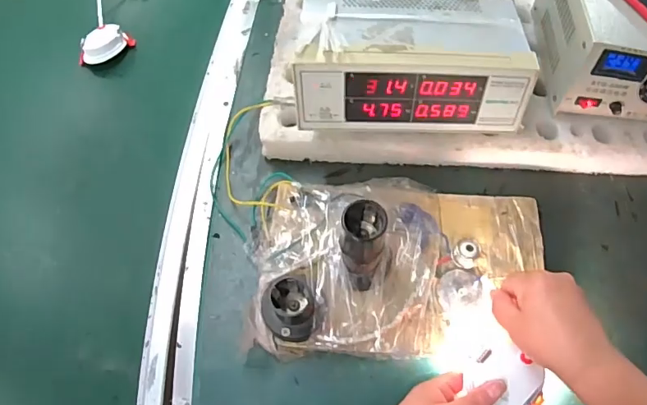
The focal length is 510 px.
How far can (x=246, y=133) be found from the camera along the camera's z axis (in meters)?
0.57

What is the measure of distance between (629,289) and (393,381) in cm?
26.1

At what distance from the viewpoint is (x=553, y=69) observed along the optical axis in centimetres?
51.4

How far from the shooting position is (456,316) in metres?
0.44

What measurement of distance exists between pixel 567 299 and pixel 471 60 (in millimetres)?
210

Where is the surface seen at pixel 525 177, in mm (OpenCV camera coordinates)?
(225, -26, 531)

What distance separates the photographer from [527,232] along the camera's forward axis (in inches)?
18.78

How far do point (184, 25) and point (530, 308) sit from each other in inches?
23.74

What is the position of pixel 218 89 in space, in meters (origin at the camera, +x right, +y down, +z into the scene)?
(-0.133, -0.136, 0.607)

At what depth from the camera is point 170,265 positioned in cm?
51.4

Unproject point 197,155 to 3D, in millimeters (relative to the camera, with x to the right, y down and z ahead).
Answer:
(-146, -52, 567)

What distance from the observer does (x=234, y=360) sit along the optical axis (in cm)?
45.4

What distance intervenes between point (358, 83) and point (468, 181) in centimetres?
18.7

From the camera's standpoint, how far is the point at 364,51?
39.8 cm

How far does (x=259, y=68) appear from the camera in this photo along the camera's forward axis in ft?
2.00

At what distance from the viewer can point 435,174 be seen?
53.4 centimetres
